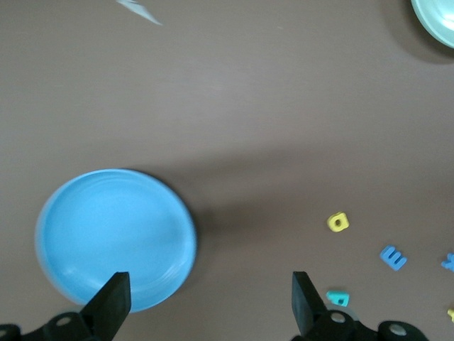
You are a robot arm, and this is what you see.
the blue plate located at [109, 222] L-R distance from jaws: 0.151 meters to the left.
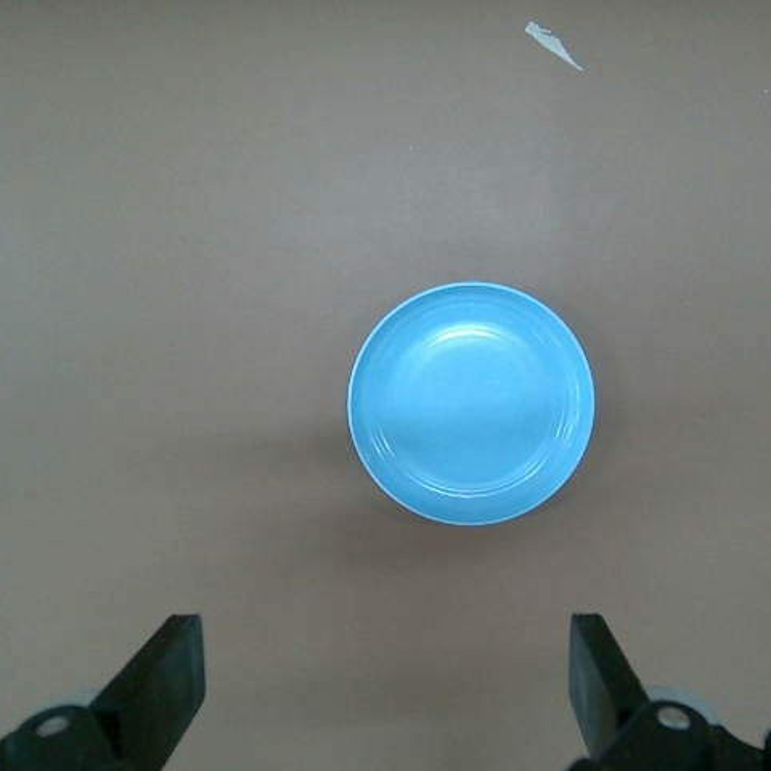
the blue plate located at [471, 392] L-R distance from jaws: 0.046 meters to the right.
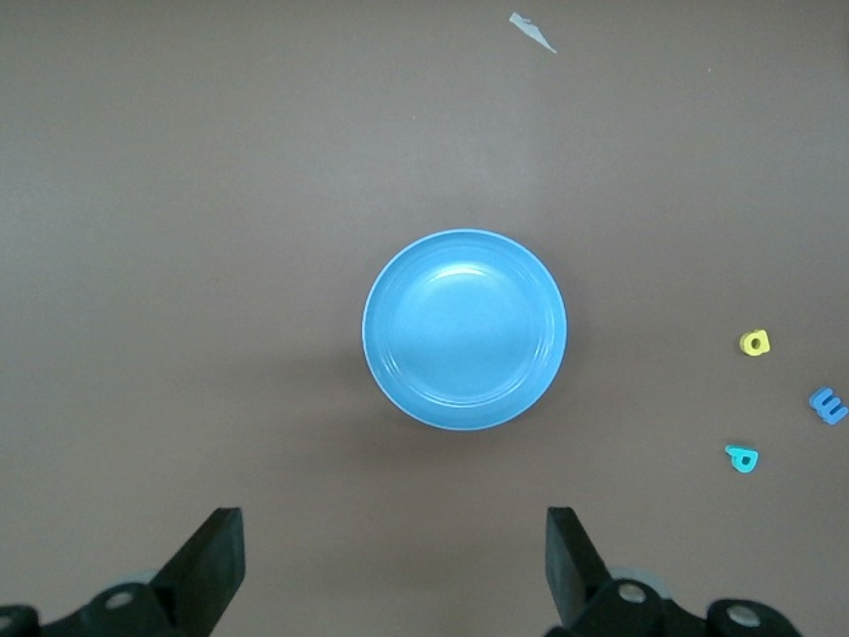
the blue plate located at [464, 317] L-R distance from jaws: 0.046 meters to the right.
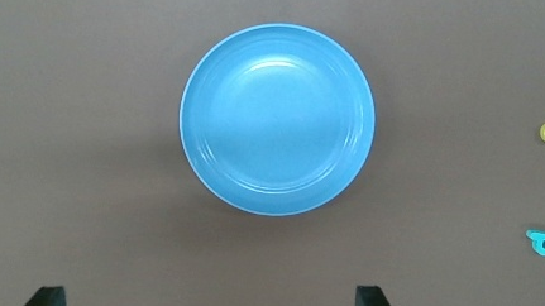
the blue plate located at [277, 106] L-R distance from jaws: 0.046 meters to the right.
